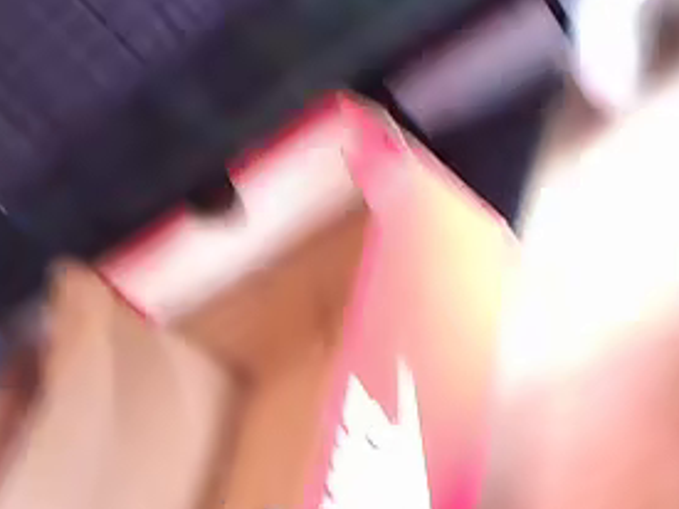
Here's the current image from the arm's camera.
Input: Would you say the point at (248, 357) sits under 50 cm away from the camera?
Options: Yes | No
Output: No
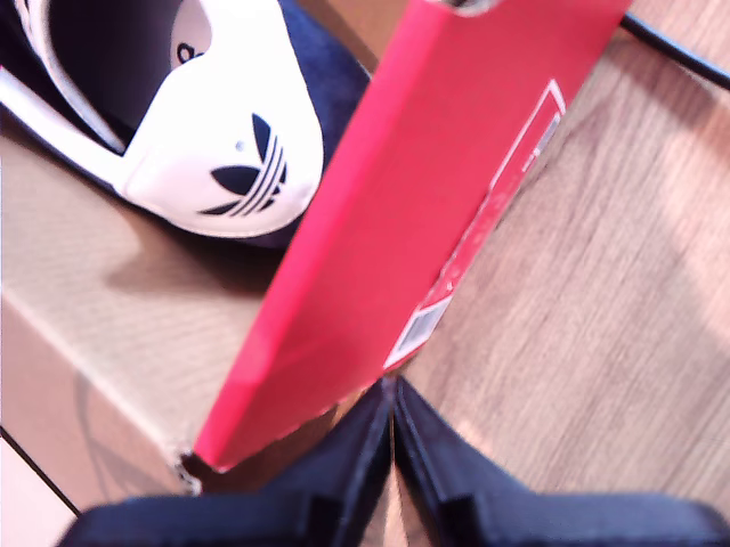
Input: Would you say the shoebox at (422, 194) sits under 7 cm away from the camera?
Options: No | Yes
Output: No
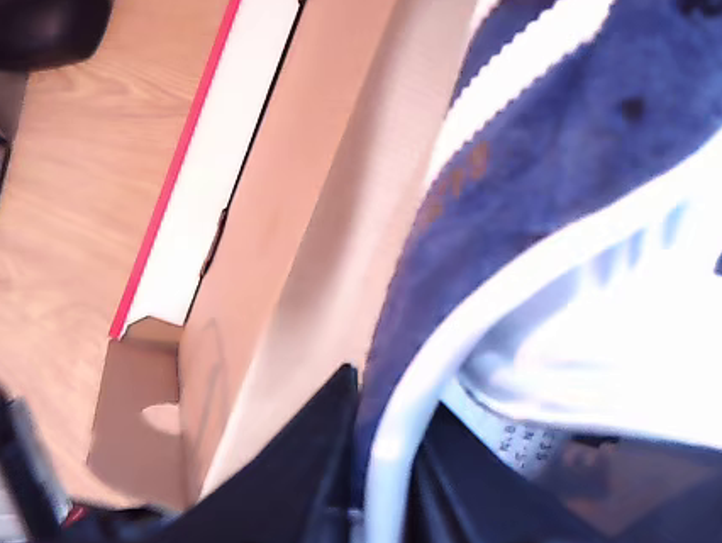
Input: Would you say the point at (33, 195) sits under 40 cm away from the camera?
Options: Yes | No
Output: No
